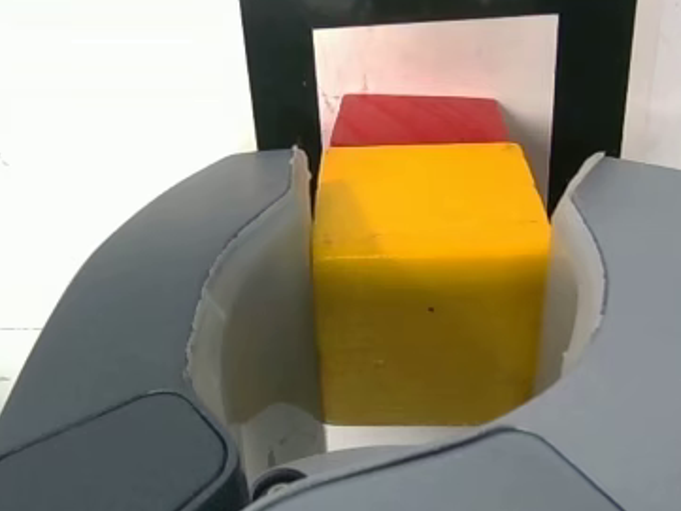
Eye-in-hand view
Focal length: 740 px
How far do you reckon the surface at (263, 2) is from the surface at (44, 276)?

11.3 centimetres

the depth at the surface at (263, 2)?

18.5 centimetres

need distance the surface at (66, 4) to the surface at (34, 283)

9.1 centimetres

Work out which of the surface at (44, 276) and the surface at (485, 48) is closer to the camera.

the surface at (485, 48)

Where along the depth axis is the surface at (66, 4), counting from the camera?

18.8 centimetres

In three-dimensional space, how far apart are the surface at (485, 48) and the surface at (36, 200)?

13.7 centimetres

